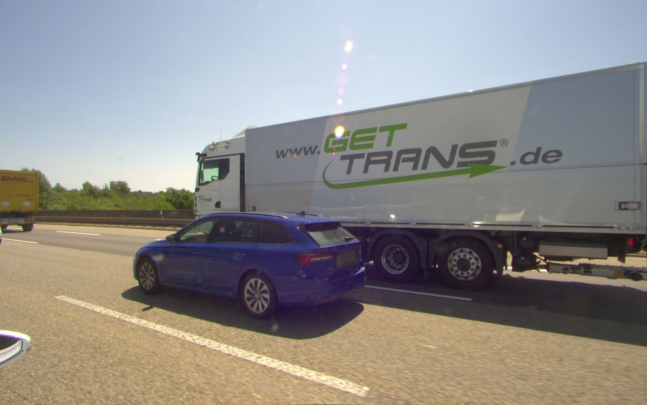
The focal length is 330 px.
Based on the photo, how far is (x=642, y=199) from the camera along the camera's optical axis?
4967 mm

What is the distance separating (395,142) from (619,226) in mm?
3892

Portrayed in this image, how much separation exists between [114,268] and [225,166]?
383cm

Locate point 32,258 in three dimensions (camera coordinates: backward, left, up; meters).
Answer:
(-10.23, 9.02, -1.46)

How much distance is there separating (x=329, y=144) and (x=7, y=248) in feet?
43.9

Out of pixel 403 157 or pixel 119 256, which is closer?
pixel 403 157

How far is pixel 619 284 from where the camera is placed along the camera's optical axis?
22.4 feet

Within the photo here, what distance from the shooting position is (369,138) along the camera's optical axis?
7207 millimetres

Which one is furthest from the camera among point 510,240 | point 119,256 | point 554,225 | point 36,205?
point 36,205

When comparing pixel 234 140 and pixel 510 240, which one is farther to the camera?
pixel 234 140

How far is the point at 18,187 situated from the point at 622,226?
30856mm

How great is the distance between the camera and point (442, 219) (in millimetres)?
6661

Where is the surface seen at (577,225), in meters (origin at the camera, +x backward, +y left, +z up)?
(-5.32, -4.07, -0.26)

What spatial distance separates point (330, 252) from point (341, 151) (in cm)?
374

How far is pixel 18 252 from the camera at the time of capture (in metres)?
11.5

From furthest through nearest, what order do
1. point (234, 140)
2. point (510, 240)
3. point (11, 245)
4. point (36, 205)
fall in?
point (36, 205), point (11, 245), point (234, 140), point (510, 240)

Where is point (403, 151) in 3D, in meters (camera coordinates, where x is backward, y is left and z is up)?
(-6.86, -1.65, 1.14)

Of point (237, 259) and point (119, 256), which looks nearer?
point (237, 259)

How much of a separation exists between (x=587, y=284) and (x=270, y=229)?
21.8ft

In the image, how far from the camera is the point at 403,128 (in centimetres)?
686

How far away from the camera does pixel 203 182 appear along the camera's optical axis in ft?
32.8

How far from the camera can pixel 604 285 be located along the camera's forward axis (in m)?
6.83

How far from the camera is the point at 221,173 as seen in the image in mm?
9588
